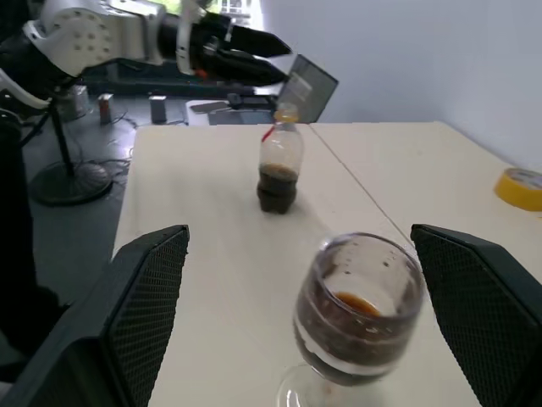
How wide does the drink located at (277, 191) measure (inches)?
2.1 in

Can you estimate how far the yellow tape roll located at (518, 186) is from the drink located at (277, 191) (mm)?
415 mm

